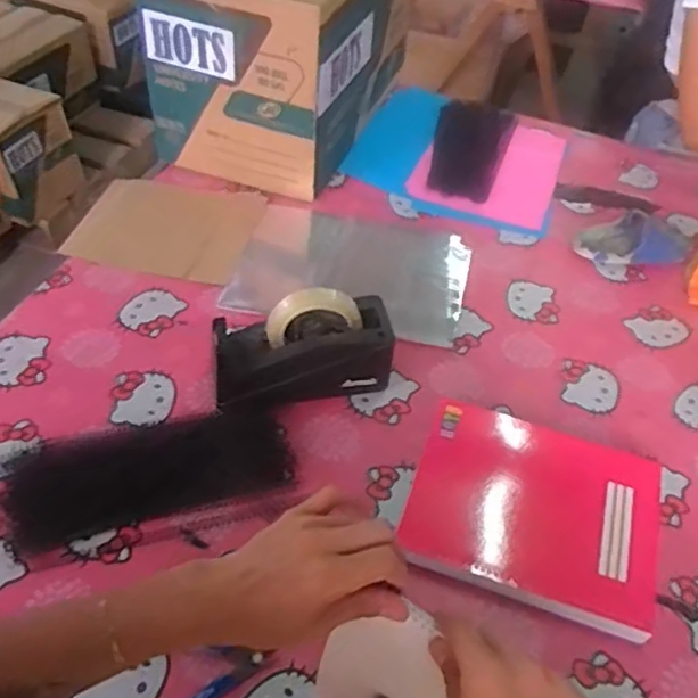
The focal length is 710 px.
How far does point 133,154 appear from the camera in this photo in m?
2.620

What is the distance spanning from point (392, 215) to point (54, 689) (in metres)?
0.843

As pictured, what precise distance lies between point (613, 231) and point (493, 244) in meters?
0.189

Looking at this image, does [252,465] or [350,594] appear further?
[252,465]

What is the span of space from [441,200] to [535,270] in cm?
20.0

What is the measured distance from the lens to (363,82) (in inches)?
45.42

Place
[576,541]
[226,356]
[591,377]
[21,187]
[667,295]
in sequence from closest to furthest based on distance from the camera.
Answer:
[576,541] → [226,356] → [591,377] → [667,295] → [21,187]

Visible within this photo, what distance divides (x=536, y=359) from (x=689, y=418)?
0.643 ft

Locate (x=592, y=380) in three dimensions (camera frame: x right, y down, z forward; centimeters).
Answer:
(31.2, 4.1, 90.6)

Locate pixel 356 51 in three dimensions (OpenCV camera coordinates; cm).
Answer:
(1.2, -45.1, 108.0)

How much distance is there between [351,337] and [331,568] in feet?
1.270

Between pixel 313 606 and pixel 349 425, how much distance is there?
1.283 ft

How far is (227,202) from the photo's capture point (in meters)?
1.102

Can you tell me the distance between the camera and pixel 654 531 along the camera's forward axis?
72.6 centimetres

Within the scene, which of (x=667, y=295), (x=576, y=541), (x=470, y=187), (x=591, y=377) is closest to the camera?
(x=576, y=541)

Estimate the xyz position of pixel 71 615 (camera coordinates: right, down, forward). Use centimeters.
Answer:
(-17.2, 16.5, 44.1)

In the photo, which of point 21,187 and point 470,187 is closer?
point 470,187

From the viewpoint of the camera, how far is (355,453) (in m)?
0.793

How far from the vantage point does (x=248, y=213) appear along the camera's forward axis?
1086 mm

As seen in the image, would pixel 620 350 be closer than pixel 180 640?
No

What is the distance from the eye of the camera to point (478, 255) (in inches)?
41.50

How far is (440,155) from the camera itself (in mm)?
1217

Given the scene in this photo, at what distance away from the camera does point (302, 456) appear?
0.781 metres
